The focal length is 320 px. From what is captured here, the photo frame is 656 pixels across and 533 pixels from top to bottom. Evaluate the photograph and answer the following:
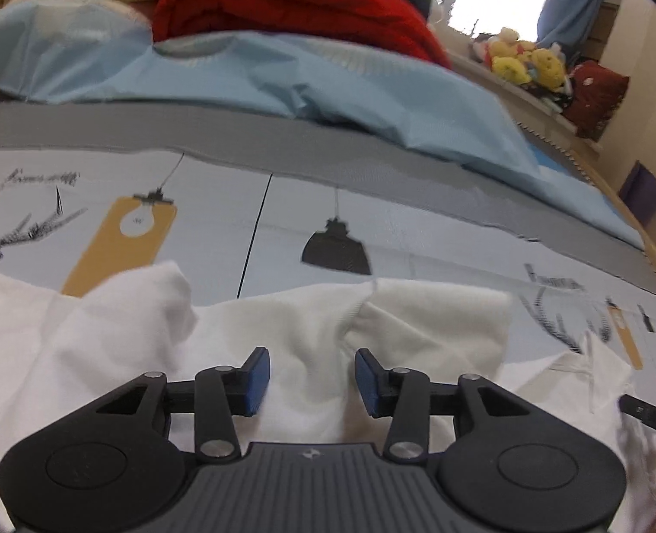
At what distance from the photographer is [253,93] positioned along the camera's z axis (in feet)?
1.41

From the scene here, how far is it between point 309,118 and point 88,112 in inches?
13.59

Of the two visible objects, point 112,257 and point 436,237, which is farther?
point 436,237

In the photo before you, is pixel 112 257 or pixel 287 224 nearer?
pixel 112 257

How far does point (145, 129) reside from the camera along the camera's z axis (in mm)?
331

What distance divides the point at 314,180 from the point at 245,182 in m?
0.07

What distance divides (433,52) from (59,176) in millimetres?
591

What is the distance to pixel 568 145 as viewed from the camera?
3.311 feet

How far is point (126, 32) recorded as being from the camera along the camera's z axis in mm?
375

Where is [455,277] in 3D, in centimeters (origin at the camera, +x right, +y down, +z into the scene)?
(11.9, 1.0, 28.4)

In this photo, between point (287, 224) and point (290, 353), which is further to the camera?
point (287, 224)

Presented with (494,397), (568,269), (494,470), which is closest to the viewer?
(494,470)

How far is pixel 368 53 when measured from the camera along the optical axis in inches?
17.03

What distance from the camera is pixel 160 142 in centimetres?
31.6

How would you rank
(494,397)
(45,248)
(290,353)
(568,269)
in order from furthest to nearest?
(568,269) > (45,248) > (290,353) > (494,397)

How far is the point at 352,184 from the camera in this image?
344mm

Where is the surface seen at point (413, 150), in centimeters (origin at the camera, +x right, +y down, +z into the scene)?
(13.2, -17.8, 45.9)

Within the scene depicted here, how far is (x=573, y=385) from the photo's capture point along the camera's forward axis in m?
0.23

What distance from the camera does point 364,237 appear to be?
0.29 meters

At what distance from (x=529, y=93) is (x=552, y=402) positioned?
1.25m

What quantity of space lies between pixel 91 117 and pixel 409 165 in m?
0.46

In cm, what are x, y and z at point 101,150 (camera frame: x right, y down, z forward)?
(-25.7, -13.6, 28.4)

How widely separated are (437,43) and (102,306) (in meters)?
0.62
